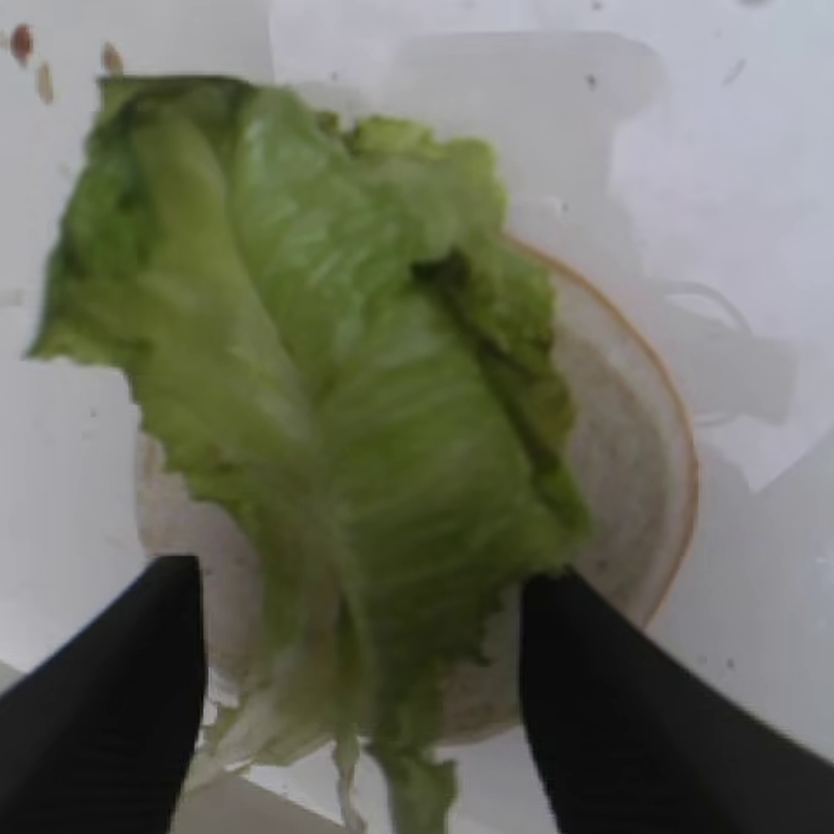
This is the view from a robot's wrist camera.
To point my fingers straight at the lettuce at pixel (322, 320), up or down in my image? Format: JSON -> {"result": "up"}
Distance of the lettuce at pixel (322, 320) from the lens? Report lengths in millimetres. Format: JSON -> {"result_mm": 101}
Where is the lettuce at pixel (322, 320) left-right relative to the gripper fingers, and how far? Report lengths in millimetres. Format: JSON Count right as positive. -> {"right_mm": -5}
